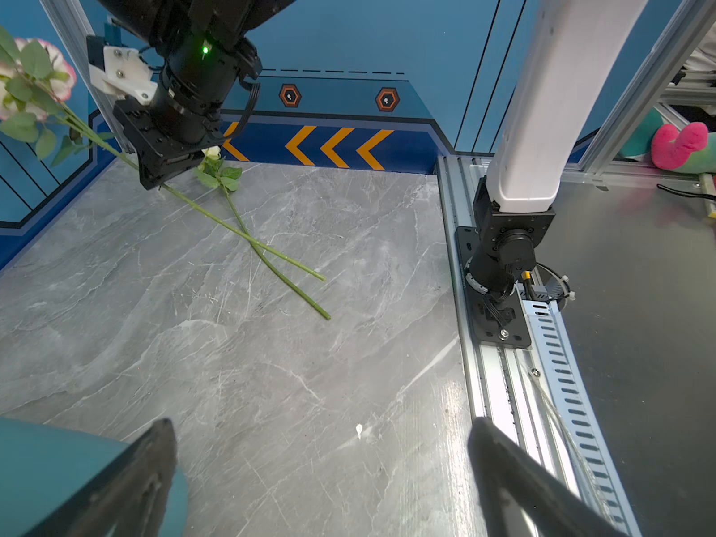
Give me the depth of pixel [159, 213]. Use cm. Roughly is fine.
About 52 cm from the camera.

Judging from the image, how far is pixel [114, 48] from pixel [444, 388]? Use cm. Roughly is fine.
It's about 50 cm.

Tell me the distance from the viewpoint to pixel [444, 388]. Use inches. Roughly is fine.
Roughly 15 in.

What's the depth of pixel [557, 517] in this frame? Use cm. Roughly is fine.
Somewhere near 7 cm.

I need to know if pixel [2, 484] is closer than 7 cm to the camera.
No

